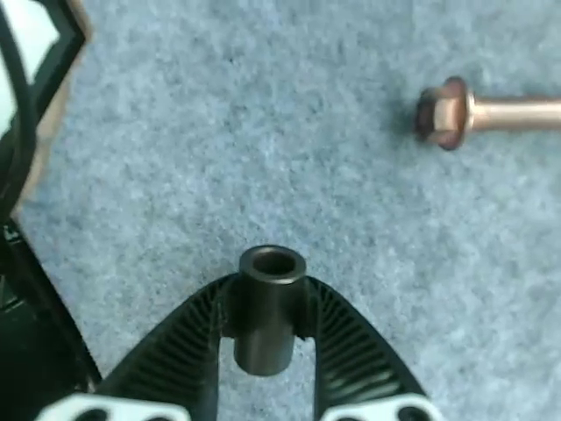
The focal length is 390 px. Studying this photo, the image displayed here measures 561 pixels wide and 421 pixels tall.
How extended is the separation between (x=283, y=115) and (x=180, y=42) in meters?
0.037

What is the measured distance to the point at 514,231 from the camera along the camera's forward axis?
0.126 meters

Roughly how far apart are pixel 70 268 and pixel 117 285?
1.6cm

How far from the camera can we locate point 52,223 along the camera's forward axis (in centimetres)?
12.8

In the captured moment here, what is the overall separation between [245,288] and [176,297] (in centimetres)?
3.7

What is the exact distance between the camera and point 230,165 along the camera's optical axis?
0.406 ft

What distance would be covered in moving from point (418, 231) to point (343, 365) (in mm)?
56

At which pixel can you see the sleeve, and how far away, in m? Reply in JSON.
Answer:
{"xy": [265, 329], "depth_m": 0.110}

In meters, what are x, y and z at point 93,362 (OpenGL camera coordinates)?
(-0.068, -0.052, -0.137)

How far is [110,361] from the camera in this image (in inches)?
5.40

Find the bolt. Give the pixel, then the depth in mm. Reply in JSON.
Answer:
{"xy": [491, 115], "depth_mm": 111}

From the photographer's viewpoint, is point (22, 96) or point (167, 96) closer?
point (22, 96)

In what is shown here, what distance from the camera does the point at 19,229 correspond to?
129 mm

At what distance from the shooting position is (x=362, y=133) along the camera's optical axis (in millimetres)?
122

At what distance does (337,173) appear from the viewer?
0.124 meters

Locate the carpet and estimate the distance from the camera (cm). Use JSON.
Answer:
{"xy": [220, 132], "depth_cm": 12.2}

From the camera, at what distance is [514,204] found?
0.125 meters

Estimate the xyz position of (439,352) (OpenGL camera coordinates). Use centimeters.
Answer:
(5.0, -4.8, -13.4)
